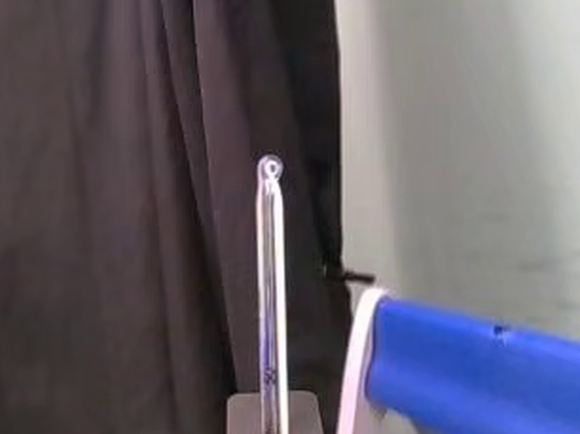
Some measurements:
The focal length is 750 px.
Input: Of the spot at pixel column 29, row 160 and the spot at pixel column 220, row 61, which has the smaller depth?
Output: The spot at pixel column 220, row 61
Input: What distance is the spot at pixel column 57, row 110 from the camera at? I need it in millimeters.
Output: 1156 mm
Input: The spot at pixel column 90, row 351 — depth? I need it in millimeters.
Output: 1177 mm
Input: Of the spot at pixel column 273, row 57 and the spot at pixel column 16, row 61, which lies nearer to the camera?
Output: The spot at pixel column 273, row 57
